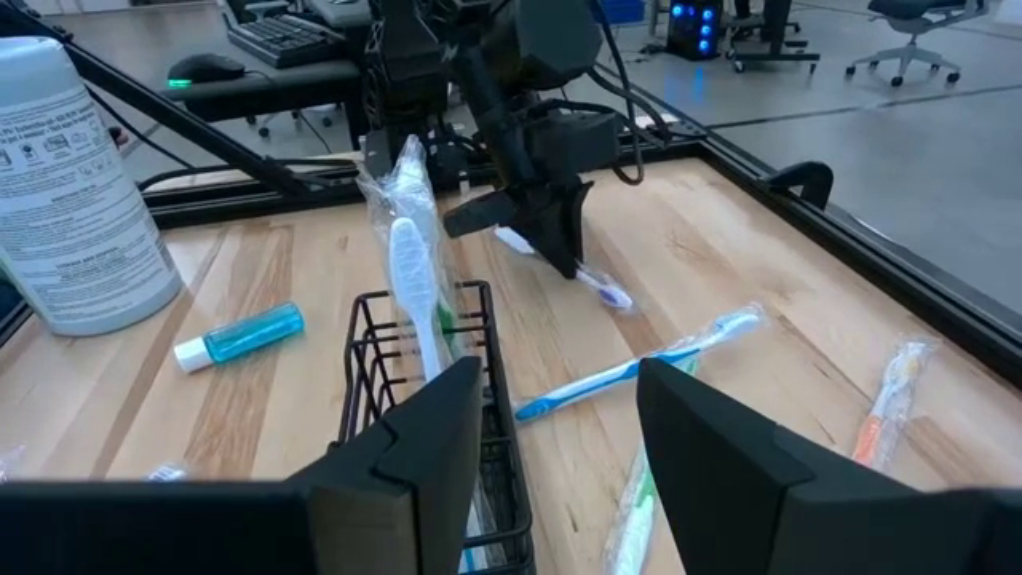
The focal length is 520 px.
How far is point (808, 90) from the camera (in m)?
3.688
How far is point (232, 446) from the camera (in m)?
0.331
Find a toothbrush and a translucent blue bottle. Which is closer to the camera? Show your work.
Toothbrush: pixel (412, 280), depth ≈ 16.4 cm
Translucent blue bottle: pixel (232, 341), depth ≈ 39.0 cm
Comparison: 16.4 < 39.0
Answer: toothbrush
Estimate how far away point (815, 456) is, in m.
0.064
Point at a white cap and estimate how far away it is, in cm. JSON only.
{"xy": [189, 352], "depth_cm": 38.2}
